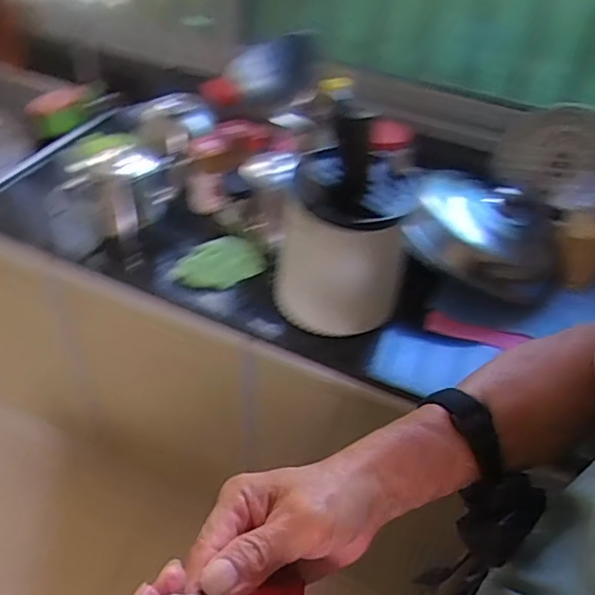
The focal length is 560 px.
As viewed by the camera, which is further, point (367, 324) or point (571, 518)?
point (367, 324)

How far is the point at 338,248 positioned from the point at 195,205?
1.179ft

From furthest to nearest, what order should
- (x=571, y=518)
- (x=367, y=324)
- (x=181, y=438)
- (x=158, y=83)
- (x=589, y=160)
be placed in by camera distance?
(x=158, y=83)
(x=181, y=438)
(x=589, y=160)
(x=367, y=324)
(x=571, y=518)

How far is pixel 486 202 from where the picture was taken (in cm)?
90.3

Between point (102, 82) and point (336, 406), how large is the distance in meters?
0.95

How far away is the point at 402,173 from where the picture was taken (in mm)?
769

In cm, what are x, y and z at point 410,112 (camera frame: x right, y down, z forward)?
(21.1, -34.6, 105.4)

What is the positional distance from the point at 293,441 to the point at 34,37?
1.08 meters

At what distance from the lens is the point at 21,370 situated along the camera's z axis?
1.48 meters

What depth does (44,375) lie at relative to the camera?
1.45m

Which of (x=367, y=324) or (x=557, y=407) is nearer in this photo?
(x=557, y=407)

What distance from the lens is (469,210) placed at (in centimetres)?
90.9

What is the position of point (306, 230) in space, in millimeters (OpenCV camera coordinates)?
(11, -85, 720)

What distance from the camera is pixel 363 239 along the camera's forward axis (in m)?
0.72

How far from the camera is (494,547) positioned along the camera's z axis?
35.0 centimetres

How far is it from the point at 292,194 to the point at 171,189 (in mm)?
302

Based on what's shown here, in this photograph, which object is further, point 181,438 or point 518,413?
point 181,438

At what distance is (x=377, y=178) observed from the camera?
771 mm

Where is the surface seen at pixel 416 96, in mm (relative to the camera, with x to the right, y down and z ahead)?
(220, -371, 1041)

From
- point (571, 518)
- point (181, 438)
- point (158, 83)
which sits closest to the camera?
point (571, 518)

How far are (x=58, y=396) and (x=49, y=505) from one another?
30.4 cm

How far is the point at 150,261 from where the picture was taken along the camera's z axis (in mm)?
956

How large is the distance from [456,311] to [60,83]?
1.03 metres
